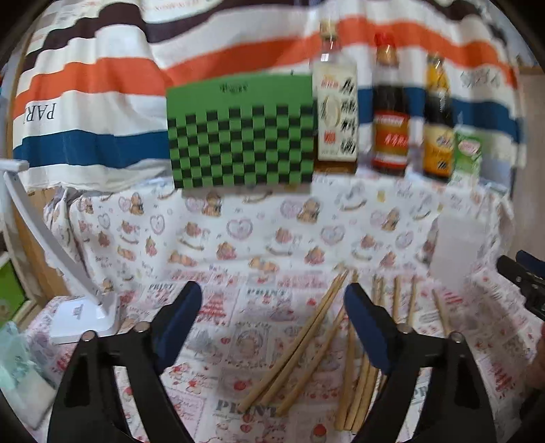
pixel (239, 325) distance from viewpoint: 22.3 cm.
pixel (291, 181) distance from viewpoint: 24.2 cm.
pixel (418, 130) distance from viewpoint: 27.4 cm.
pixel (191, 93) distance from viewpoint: 19.3 cm.
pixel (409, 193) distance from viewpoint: 26.4 cm.
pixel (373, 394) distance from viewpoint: 12.6 cm.
